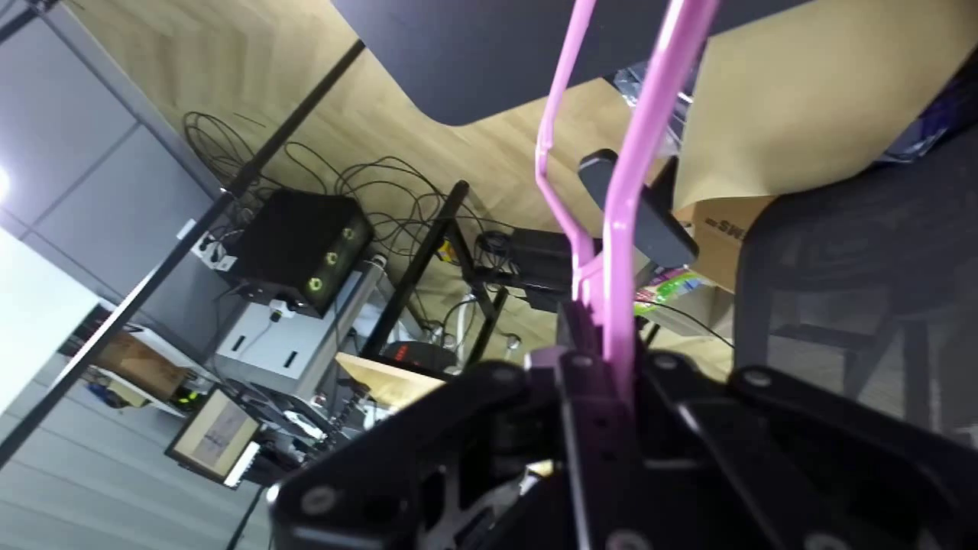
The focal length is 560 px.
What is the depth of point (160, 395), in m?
2.757
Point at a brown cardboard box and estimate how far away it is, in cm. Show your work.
Pixel: (127, 357)
Edge pixels: (133, 382), (151, 349)
Size in the image = √((151 - 133)² + (382 - 349)²) = 38 px
Real size ≈ 16.8 cm
Depth = focal length · real size / size in the image = 560 · 16.8 / 38 = 247.6 cm
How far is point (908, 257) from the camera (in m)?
0.760
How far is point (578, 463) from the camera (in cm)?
8.8
